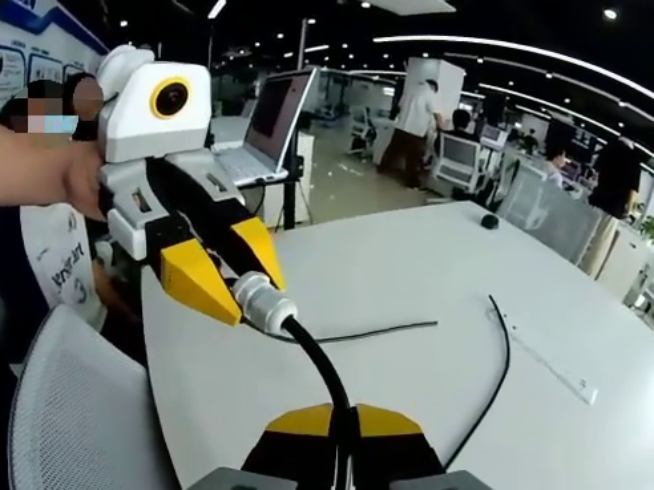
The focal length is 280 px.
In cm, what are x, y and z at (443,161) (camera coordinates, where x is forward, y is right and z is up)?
(265.3, 118.6, 88.6)

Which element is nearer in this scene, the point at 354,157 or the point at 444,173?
the point at 444,173

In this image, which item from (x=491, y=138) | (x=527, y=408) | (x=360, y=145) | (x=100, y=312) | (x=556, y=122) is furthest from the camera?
(x=360, y=145)

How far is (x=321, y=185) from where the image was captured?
320.2 centimetres

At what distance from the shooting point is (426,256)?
64.9 cm

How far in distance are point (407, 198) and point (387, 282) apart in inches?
108.58

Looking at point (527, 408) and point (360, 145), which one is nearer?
point (527, 408)

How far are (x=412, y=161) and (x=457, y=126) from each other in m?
0.99

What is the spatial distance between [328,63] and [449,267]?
6.09m

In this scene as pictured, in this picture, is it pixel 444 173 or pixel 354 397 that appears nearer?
pixel 354 397

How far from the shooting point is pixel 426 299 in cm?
51.2

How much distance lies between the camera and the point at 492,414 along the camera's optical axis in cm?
29.5

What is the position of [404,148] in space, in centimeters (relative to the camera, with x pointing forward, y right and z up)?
(347.1, 100.8, 129.5)

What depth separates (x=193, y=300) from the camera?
123 millimetres

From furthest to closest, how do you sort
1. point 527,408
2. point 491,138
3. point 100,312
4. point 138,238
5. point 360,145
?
point 360,145 → point 491,138 → point 100,312 → point 527,408 → point 138,238

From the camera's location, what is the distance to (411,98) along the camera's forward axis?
126.68 inches

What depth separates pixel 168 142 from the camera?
158 millimetres

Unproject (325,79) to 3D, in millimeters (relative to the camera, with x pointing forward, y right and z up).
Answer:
(5166, -67, 3486)

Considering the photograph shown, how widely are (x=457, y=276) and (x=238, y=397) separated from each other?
0.52 meters

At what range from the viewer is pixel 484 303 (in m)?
0.52

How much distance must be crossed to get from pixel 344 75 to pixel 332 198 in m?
3.82

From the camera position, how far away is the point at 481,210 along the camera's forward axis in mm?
1026

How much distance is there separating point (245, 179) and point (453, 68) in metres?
5.43
